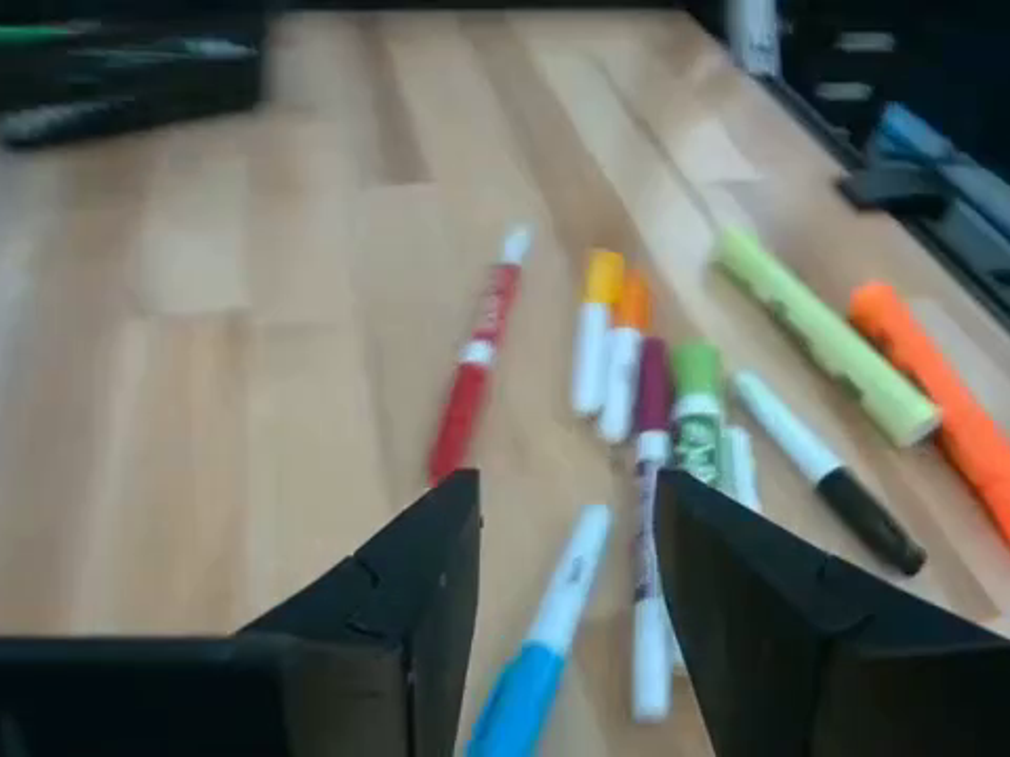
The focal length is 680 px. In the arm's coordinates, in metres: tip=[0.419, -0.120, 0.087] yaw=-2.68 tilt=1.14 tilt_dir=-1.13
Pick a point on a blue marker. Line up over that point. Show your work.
Blue marker: pixel (537, 633)
Going straight down, the gripper lands at: (540, 700)
Offset right in the image ≈ 0.000 m
Offset up in the image ≈ 0.017 m
Image right, in the arm's axes = (cos(yaw), sin(yaw)) = (cos(-2.68), sin(-2.68)) = (-0.895, -0.445)
Image up, in the arm's axes = (-sin(yaw), cos(yaw)) = (0.445, -0.895)
Move = offset right × image right + offset up × image up = 0.000 × (-0.895, -0.445) + 0.017 × (0.445, -0.895) = (0.008, -0.015) m
New position = tip + move = (0.419, -0.120) + (0.008, -0.015) = (0.427, -0.135) m
Distance to move = √(0.008² + (-0.015)²) = 0.017 m
Lined up already (within 0.02 m)? 0.017 < 0.02, so yes
